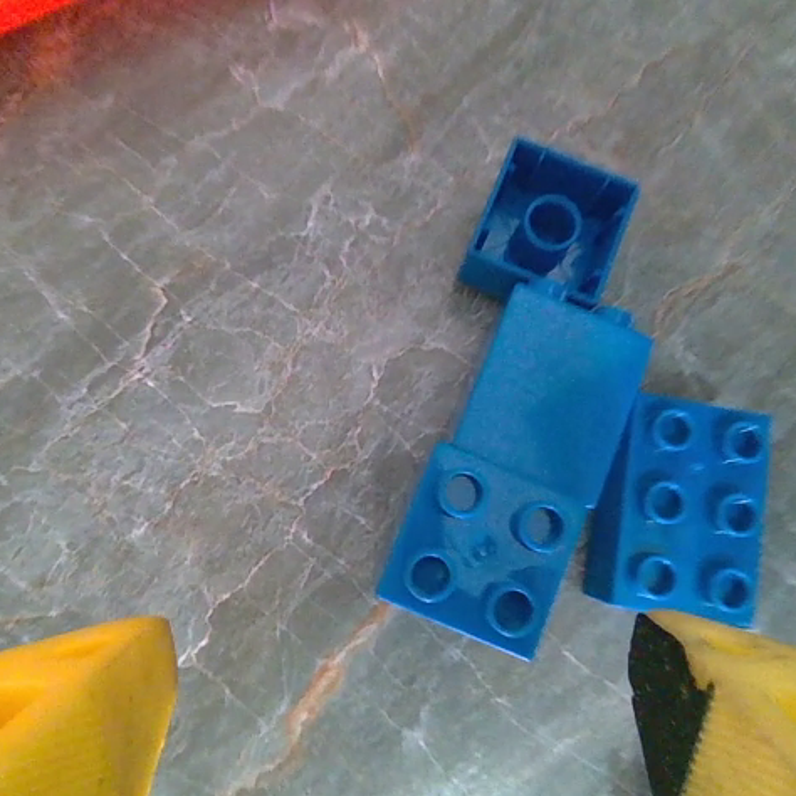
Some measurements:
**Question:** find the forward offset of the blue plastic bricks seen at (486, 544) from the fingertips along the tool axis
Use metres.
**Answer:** 0.030 metres

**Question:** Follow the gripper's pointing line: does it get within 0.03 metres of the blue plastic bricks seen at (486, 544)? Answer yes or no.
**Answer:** yes

